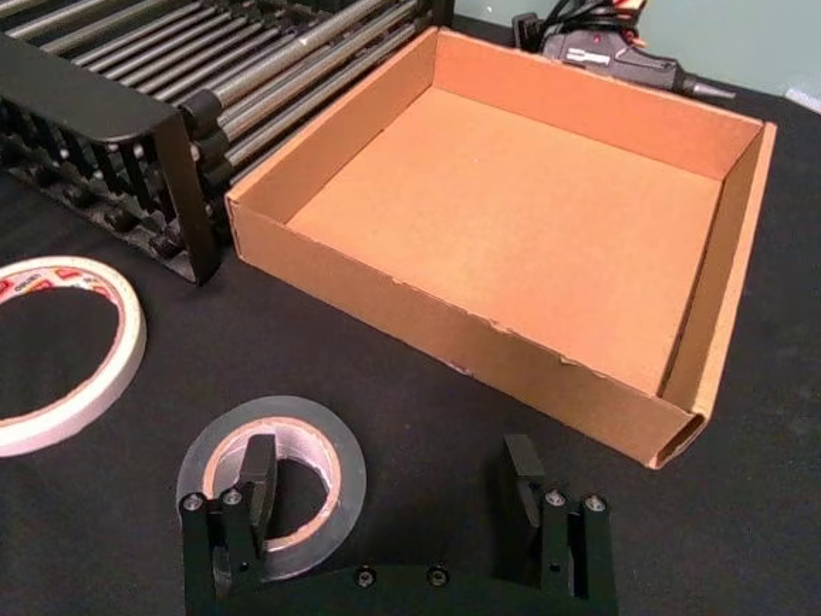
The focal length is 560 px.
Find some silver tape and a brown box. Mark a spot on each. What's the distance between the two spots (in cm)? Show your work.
Silver tape: at (344, 447), depth ≈ 19.5 cm
Brown box: at (382, 304), depth ≈ 23.0 cm
Difference across the image ≈ 5.1 cm
Depth difference = 23.0 - 19.5 = 3.5 cm
Distance = √(difference across the image² + depth difference²) = √(5.1² + 3.5²) = 6.2 cm
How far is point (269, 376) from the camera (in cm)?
22.9
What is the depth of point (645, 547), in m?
0.187
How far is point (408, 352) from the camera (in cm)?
23.8
